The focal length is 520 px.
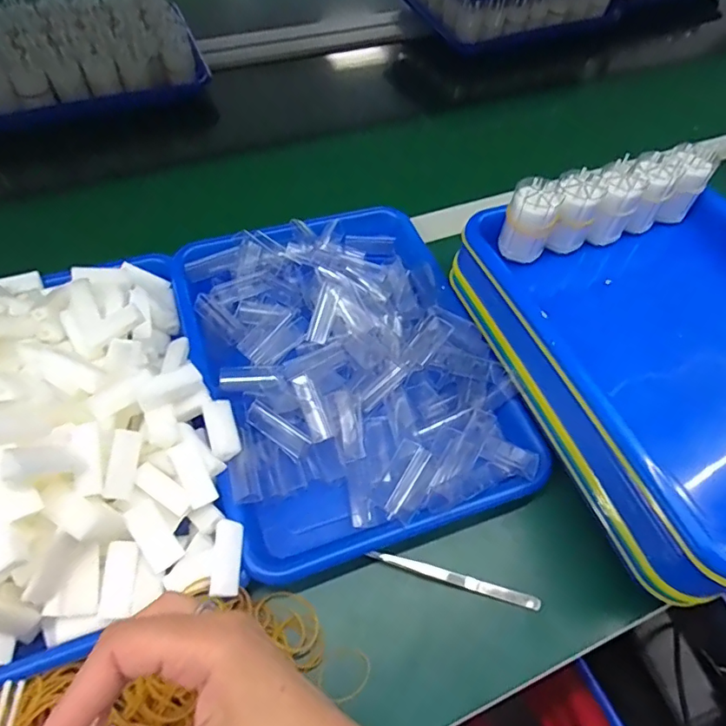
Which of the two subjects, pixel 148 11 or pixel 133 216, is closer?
pixel 148 11

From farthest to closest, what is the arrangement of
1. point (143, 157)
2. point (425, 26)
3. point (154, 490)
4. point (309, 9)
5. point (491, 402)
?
point (309, 9)
point (425, 26)
point (143, 157)
point (491, 402)
point (154, 490)

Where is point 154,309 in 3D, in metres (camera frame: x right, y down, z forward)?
(-0.187, -0.048, 0.464)

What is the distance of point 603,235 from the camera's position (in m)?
0.47

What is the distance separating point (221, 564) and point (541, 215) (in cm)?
35.2

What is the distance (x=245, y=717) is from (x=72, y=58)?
0.78 meters

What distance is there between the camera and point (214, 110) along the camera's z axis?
766 mm

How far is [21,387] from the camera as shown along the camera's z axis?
336 mm

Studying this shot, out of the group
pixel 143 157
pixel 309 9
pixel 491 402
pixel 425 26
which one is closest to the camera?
pixel 491 402

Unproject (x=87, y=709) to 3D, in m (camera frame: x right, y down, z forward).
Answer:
(-0.104, 0.131, 0.196)

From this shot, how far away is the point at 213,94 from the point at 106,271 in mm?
425

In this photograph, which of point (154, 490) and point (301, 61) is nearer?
point (154, 490)

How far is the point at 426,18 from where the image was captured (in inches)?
34.56

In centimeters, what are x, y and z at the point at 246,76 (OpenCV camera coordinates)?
(-17.6, -43.2, 78.3)

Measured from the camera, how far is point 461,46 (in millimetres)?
846

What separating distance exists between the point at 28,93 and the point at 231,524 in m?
0.66

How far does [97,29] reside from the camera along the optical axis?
688mm

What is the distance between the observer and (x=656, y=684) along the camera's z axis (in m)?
0.54

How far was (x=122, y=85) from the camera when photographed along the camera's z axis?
68.1cm

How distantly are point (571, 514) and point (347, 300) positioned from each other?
0.844 feet

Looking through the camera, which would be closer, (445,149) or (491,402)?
(491,402)

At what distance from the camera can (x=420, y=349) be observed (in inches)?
17.79

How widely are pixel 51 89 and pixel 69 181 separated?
118mm
